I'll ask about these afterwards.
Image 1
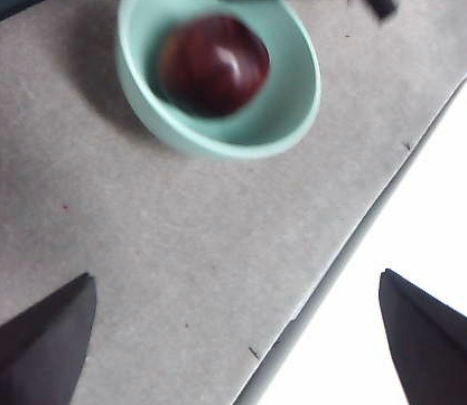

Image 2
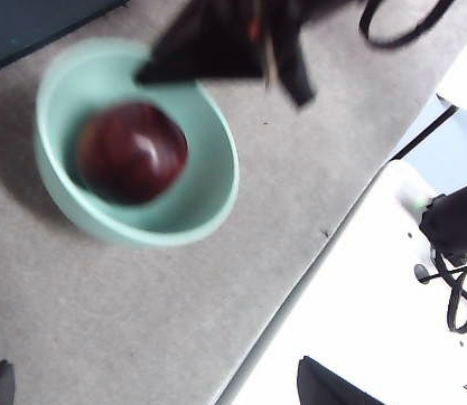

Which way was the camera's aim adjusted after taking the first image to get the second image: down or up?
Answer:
Up
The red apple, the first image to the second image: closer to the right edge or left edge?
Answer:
Left edge
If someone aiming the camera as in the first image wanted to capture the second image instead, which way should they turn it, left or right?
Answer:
Right
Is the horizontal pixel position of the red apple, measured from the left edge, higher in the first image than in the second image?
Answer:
Yes
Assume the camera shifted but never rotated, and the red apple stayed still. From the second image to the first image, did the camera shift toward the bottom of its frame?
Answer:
Yes
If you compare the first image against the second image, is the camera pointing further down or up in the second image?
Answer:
Up
